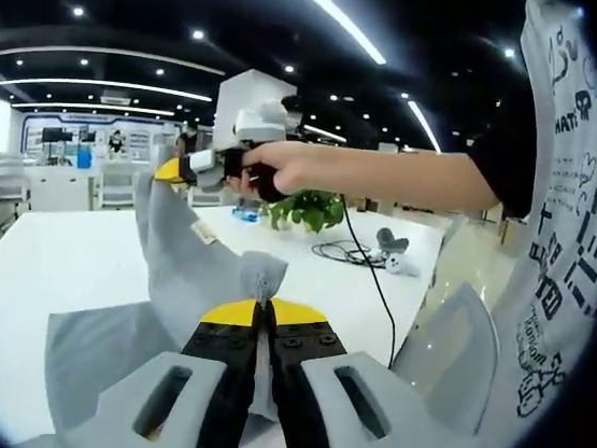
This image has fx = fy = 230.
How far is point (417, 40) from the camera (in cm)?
223.6
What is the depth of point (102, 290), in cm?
36.9
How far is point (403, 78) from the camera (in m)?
3.301
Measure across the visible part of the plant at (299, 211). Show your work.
Physical span ~ 31.7 cm
Edges: (268, 211), (342, 211)
Apparent span = 342 - 268 = 74 px
